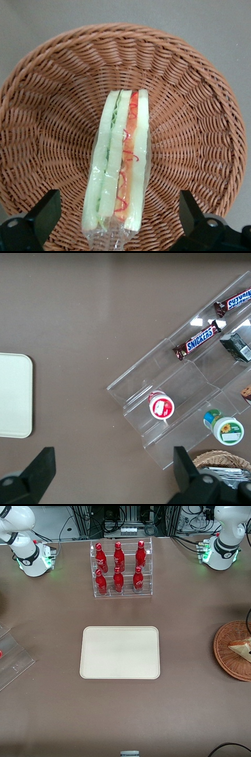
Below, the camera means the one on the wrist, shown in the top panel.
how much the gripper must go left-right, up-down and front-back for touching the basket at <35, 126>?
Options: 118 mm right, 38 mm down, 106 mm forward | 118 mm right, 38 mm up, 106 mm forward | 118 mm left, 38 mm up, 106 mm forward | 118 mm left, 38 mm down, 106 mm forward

118 mm left, 38 mm up, 106 mm forward

